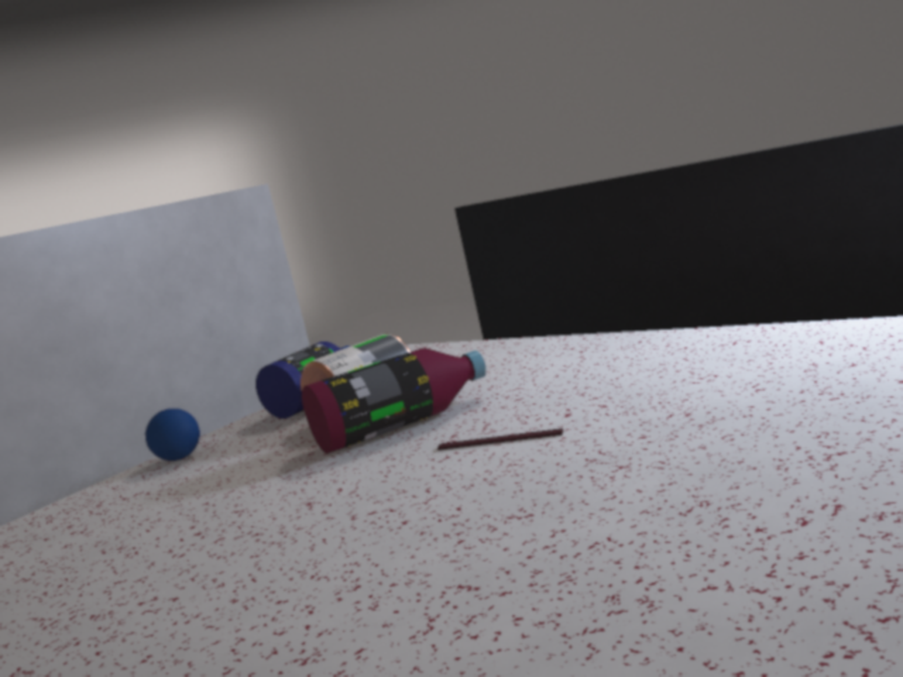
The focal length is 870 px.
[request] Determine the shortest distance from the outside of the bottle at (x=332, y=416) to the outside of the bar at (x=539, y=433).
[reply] 7.4 centimeters
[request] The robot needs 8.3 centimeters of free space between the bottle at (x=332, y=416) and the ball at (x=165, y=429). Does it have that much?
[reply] yes
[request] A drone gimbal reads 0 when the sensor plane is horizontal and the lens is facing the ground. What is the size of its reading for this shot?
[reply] 79 deg
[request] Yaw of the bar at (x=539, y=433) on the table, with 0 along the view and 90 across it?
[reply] 72 deg
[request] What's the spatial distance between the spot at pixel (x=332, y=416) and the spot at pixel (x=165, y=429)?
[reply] 21.4 centimeters
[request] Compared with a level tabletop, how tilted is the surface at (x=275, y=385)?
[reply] 90 deg
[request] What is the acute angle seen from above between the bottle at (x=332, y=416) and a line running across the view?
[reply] 28 deg
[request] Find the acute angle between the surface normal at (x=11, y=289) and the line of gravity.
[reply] 90 deg
